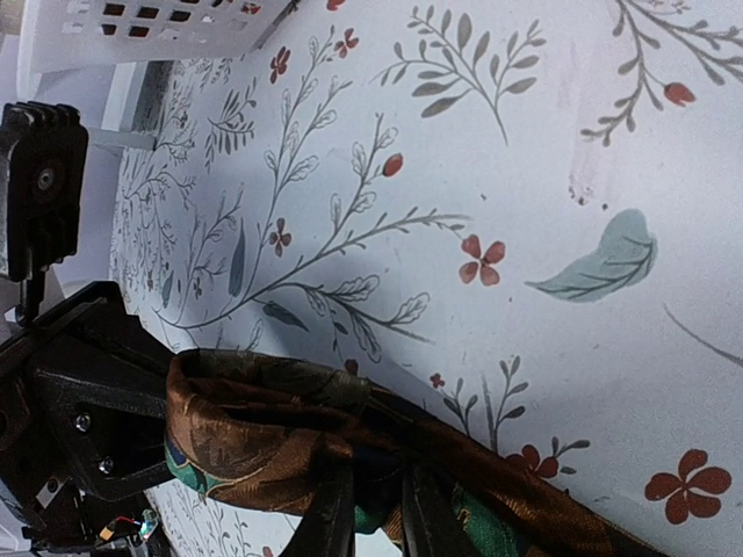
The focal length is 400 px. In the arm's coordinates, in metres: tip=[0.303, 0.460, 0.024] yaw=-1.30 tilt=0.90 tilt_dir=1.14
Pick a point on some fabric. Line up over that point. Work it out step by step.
Fabric: pixel (259, 424)
Spot straight below the gripper: (378, 478)
Gap right in the image ≈ -0.020 m
Gap up in the image ≈ 0.015 m
Image right, in the arm's axes = (cos(yaw), sin(yaw)) = (cos(-1.30), sin(-1.30)) = (0.267, -0.964)
Image up, in the arm's axes = (-sin(yaw), cos(yaw)) = (0.964, 0.267)
Move = gap right × image right + gap up × image up = -0.020 × (0.267, -0.964) + 0.015 × (0.964, 0.267) = (0.009, 0.023) m
New position = tip + move = (0.303, 0.460) + (0.009, 0.023) = (0.312, 0.483) m
Length of the move = √(0.009² + 0.023²) = 0.025 m
Lined up before moving (within 0.02 m)? 0.025 ≥ 0.02, so no
